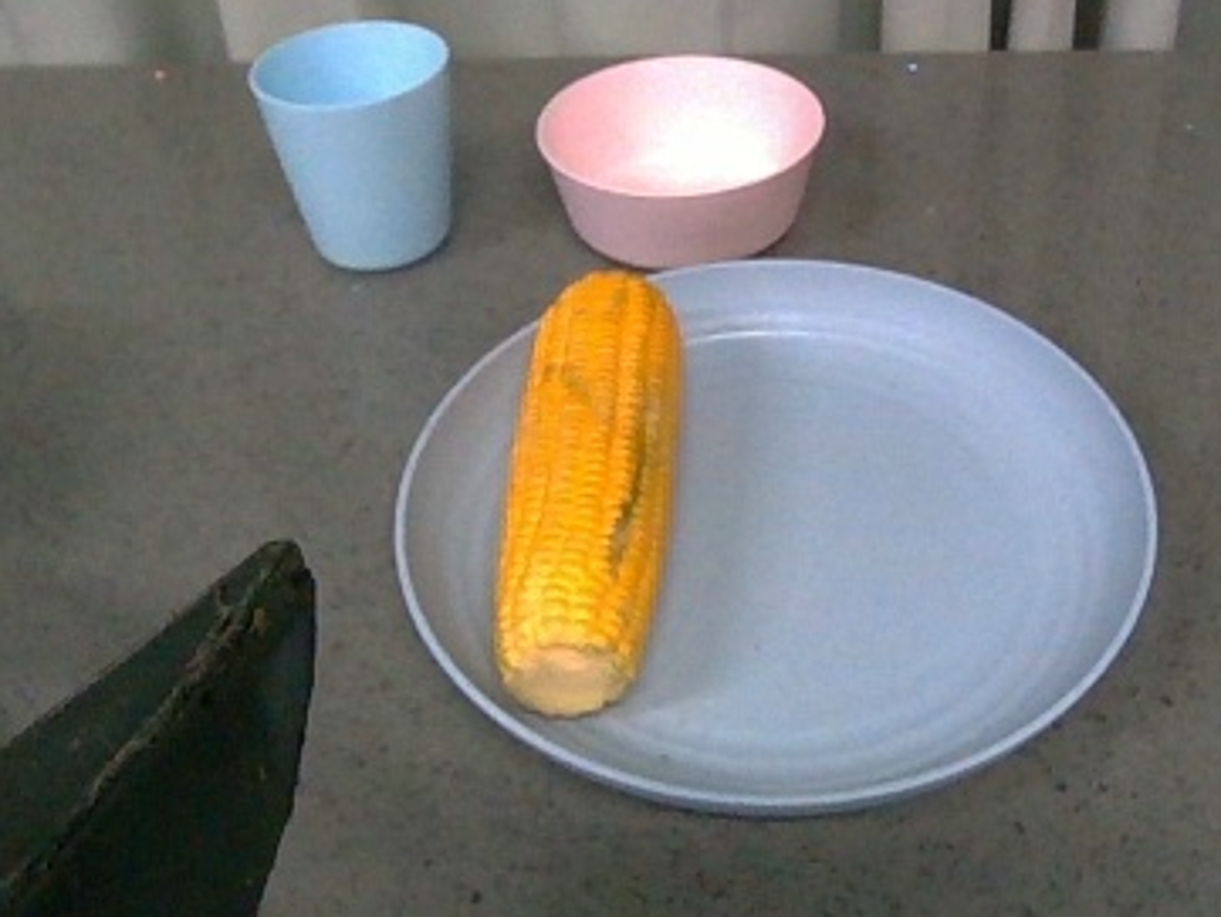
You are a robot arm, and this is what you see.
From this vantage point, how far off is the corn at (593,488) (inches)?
The corn at (593,488) sits about 14.7 in away.
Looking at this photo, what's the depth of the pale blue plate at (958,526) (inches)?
The depth is 16.4 in.
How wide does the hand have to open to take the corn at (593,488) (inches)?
I'd say 1.8 in.
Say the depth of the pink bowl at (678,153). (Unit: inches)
Depth: 23.7 in.
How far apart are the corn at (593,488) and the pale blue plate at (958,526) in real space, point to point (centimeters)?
Around 11.7 cm.
